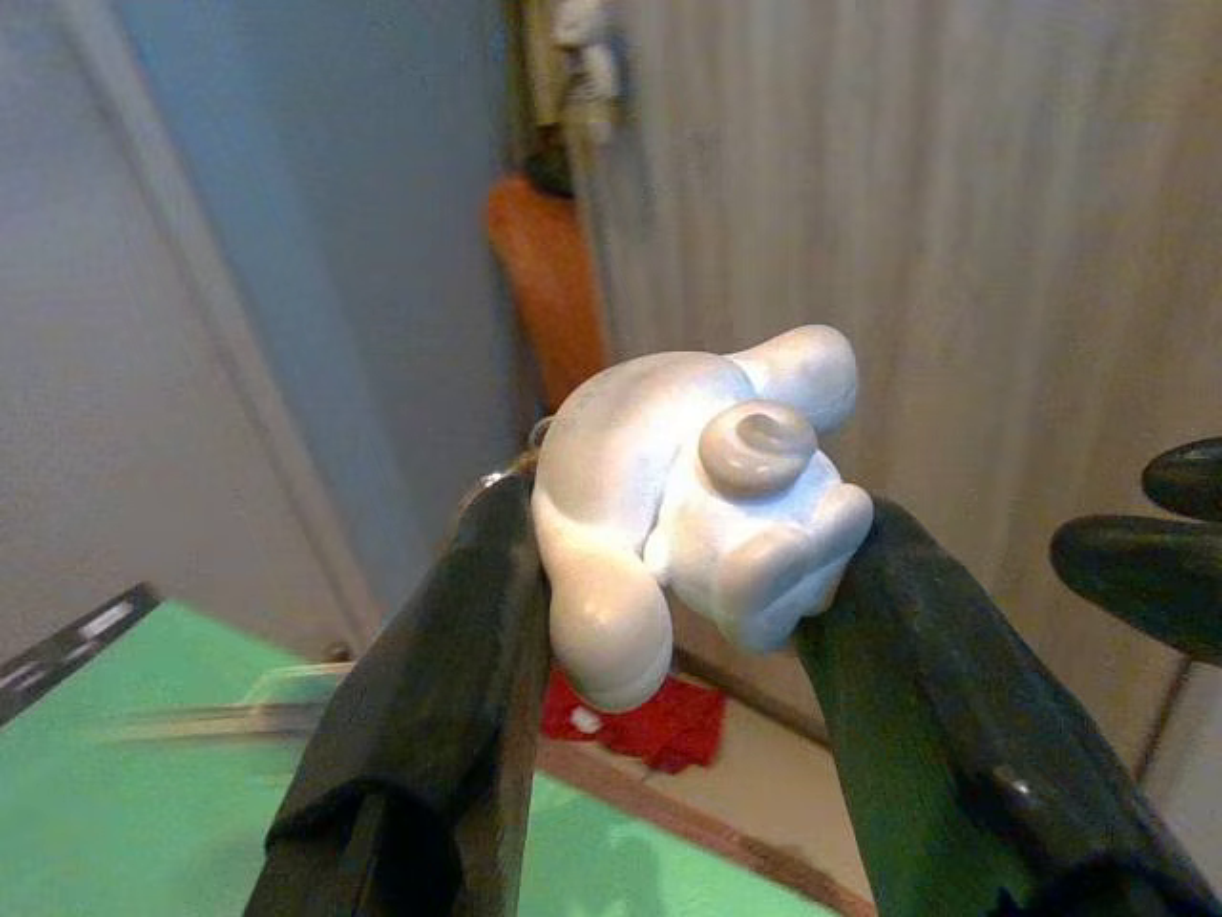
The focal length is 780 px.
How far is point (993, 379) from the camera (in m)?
0.574
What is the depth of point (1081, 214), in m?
0.480
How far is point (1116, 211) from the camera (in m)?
0.465
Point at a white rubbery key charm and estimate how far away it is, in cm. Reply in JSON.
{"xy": [699, 503], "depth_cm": 8.1}
